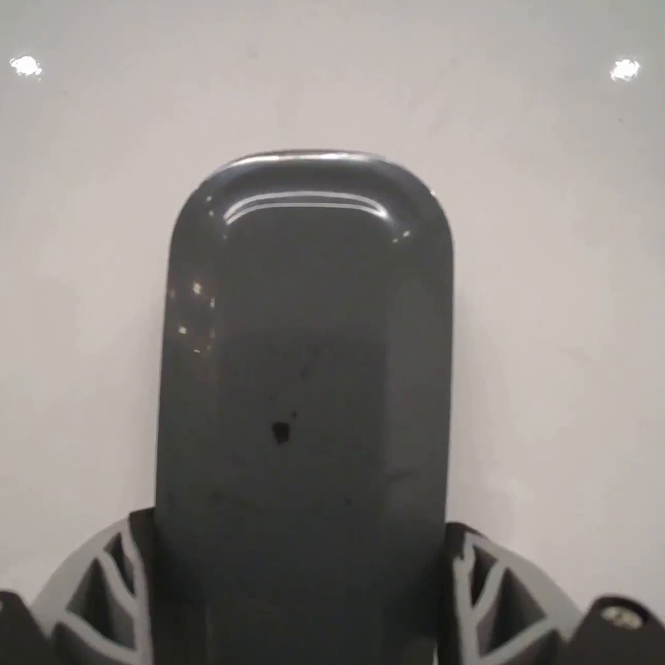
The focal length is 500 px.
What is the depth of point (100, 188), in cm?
12.1
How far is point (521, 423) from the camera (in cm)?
11.5
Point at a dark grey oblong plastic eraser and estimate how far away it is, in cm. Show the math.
Location: (310, 268)
Edges: (158, 443), (447, 457)
Apparent size = √((447 - 158)² + (457 - 443)²) = 289 px
Physical size ≈ 5.8 cm
Depth = focal length × physical size / apparent size = 500 × 5.8 / 289 = 10.0 cm
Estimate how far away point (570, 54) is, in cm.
11.4
